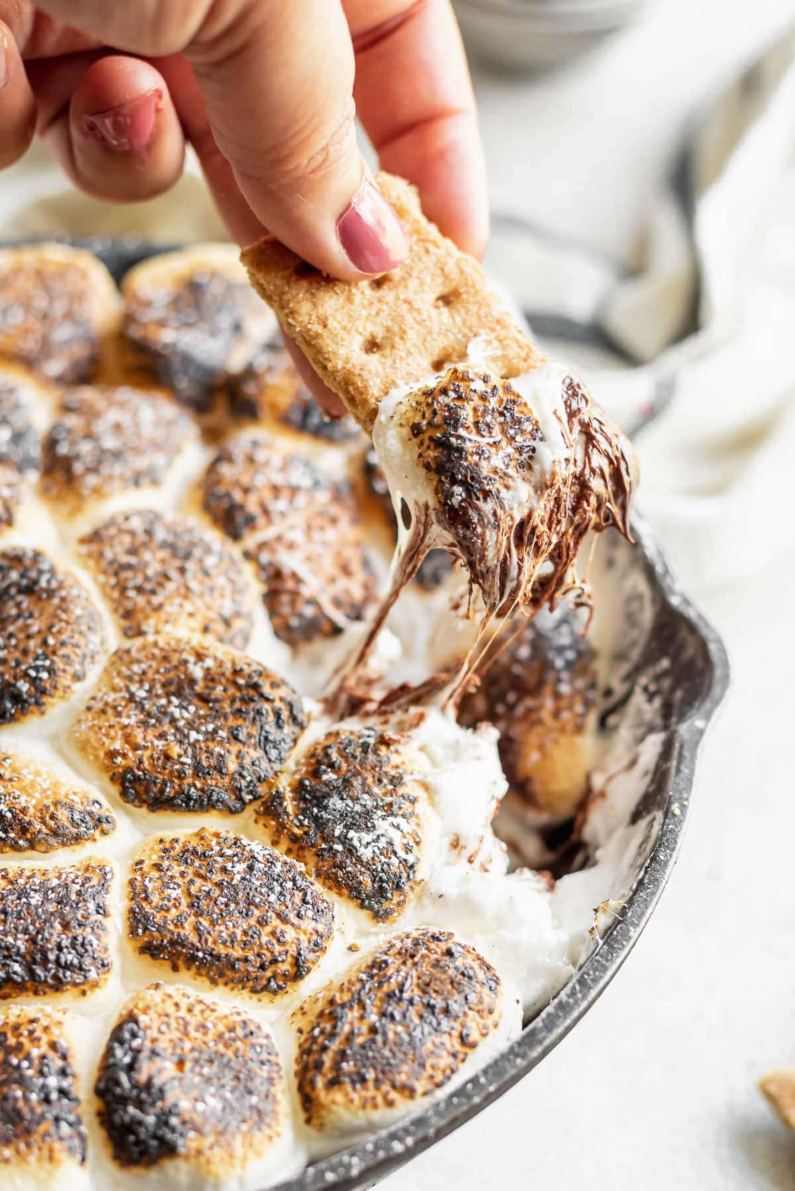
Check whether the toasted marshmallow near (504, 475) measures more than 3.8 inches from side to side. Return a boolean. false
What's the actual width across the graham cracker near (391, 313) (inches)? 1.5 inches
Depth of the graham cracker near (391, 313) from the viewer (inches)? Close to 11.0 inches.
Quick check: width of the browned marshmallow top near (189, 725) (inches)? Something like 1.3 inches.
Compute the depth of the toasted marshmallow near (504, 475) in camera coordinates. In inches, please. Close to 10.1 inches.
What is the distance between the camera and the browned marshmallow top near (189, 725) (inches)? About 10.8 inches.
